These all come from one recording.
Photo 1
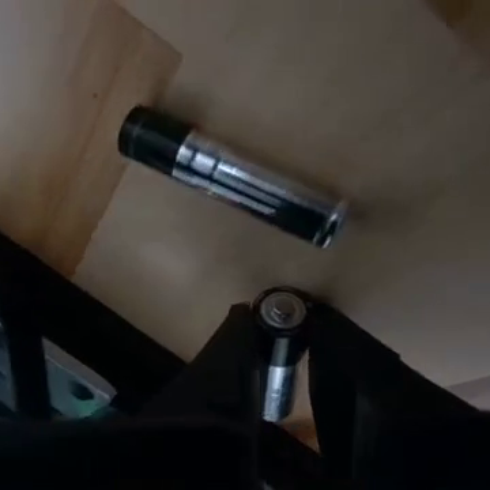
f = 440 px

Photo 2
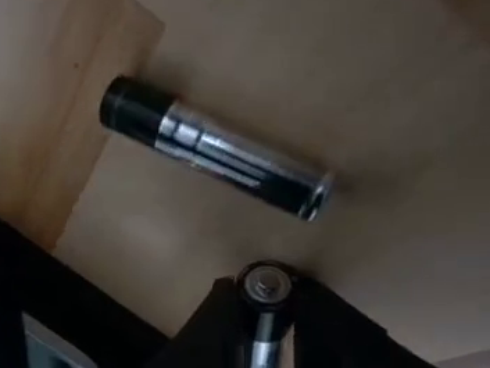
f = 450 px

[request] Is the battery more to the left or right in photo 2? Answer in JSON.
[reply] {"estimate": "left"}
